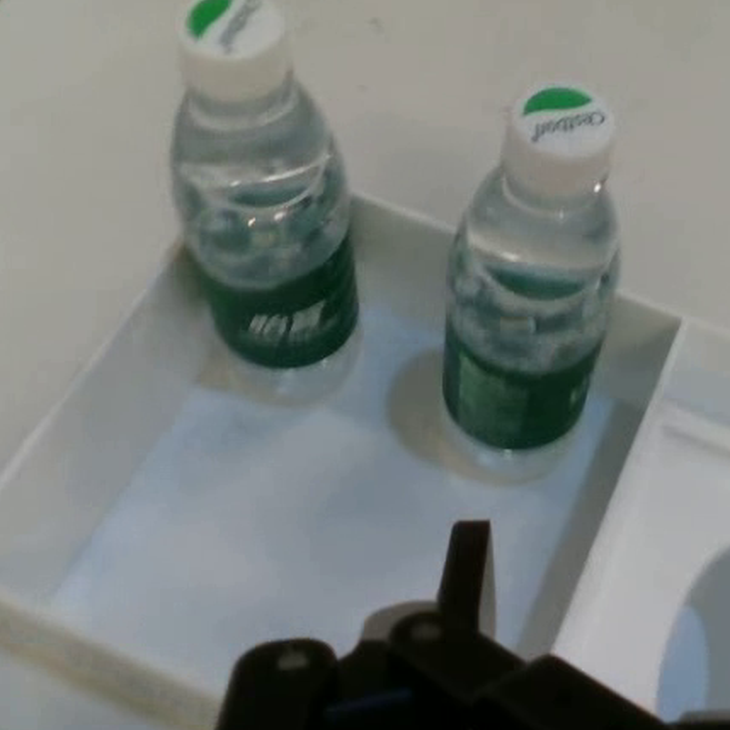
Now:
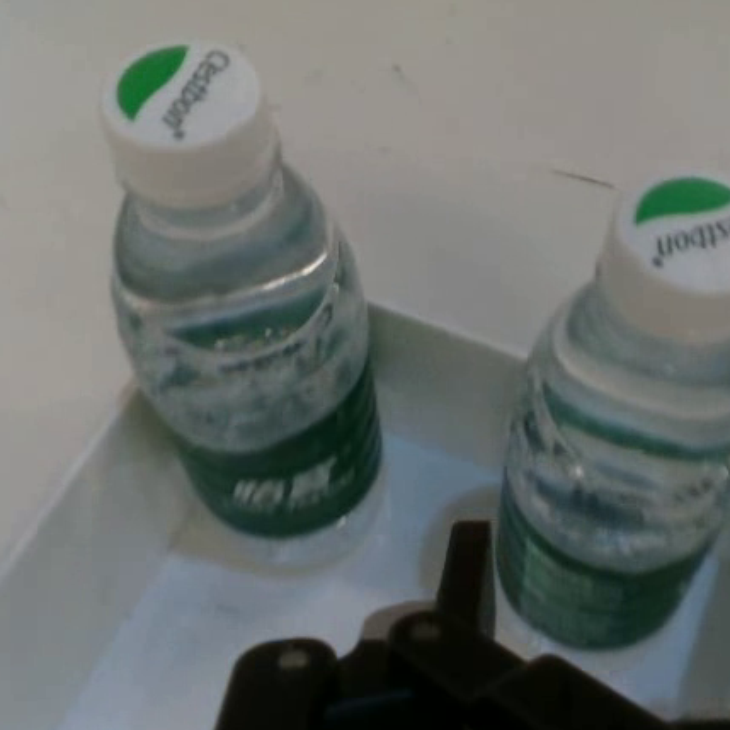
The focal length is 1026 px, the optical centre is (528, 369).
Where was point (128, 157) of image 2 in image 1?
[193, 66]
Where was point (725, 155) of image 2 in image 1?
[642, 99]
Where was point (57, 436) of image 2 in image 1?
[103, 302]
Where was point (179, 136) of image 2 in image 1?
[228, 52]
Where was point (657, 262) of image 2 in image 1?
[534, 139]
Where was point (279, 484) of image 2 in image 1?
[283, 319]
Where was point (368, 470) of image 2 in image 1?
[347, 323]
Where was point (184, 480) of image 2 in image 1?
[207, 331]
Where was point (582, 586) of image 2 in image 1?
[499, 388]
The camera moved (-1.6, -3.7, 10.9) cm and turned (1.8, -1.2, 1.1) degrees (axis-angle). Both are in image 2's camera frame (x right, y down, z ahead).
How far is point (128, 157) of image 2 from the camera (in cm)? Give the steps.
Match in image 1: (193, 66)
Lens distortion: small
With the camera's turn undone = (193, 66) rotated by (-1.8, 1.2, -1.1) degrees = (214, 109)
Parallax in x = 214 - 128 = 86 px
Pixels from centre = 214 - 528 = -314 px
Depth = (focal length · move right - pixels from centre · move ahead) / parallax = (1026 · (-1.6) - (-314) · 10.9) / 86 = (-1641.6 - (-3422.6)) / 86 = 1781 / 86 = 20.7 cm
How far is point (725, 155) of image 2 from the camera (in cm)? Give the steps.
Match in image 1: (642, 99)
Lens distortion: small
With the camera's turn undone = (642, 99) rotated by (-1.8, 1.2, -1.1) degrees = (658, 130)
Parallax in x = 658 - 725 = -67 px
Pixels from centre = 658 - 528 = 130 px
Depth = (focal length · move right - pixels from centre · move ahead) / parallax = (1026 · (-1.6) - 130 · 10.9) / (-67) = (-1641.6 - 1417) / (-67) = -3058.6 / (-67) = 45.7 cm
